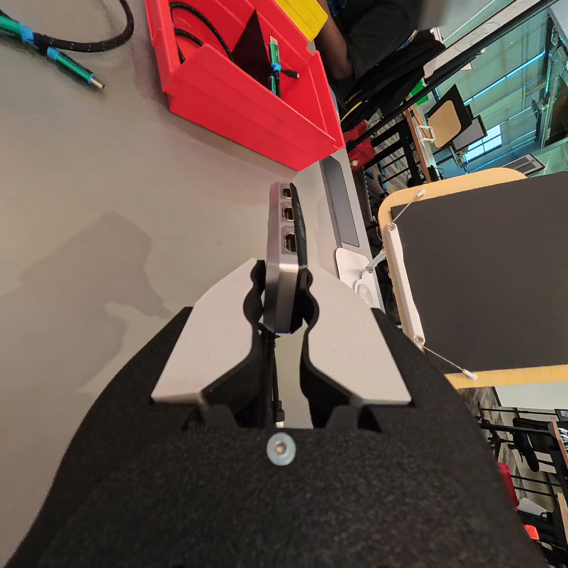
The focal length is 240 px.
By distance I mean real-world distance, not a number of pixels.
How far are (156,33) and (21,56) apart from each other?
14.0cm

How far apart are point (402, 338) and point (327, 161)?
2.076 feet

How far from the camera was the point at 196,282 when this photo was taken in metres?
0.273

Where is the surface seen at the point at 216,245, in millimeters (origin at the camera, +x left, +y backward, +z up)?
(87, -306, 50)

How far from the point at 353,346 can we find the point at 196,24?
539mm

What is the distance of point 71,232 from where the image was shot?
0.204 m

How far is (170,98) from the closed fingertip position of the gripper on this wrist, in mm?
292

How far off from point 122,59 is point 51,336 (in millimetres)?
317

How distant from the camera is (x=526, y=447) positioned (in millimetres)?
3143

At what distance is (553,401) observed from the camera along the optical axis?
179.25 inches

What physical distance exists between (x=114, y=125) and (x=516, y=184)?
577 millimetres

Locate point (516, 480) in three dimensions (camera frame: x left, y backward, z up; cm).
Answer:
(-360.7, -370.3, -305.5)

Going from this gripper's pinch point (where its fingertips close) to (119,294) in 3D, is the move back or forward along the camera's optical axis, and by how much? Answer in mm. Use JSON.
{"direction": "forward", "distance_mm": 74}

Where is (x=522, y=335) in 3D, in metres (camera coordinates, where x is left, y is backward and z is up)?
(-0.348, -0.347, -0.075)

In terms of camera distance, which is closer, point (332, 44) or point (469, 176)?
point (469, 176)

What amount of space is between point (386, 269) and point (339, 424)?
2.844 meters

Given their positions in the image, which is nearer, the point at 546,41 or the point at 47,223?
the point at 47,223

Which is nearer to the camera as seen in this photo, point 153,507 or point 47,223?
point 153,507

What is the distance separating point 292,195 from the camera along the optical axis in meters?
0.139

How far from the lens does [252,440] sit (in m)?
0.050

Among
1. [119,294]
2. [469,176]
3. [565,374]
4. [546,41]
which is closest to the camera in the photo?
[119,294]

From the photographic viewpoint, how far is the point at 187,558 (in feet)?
0.120

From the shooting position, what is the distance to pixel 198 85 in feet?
0.882

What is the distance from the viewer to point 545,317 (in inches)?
13.65

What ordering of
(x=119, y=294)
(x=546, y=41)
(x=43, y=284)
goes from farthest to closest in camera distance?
(x=546, y=41)
(x=119, y=294)
(x=43, y=284)

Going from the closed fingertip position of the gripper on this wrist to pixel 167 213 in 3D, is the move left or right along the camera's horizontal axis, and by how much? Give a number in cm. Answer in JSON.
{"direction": "left", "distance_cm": 13.1}

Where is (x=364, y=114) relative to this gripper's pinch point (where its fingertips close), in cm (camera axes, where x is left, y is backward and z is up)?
(-44.4, -116.7, 92.4)
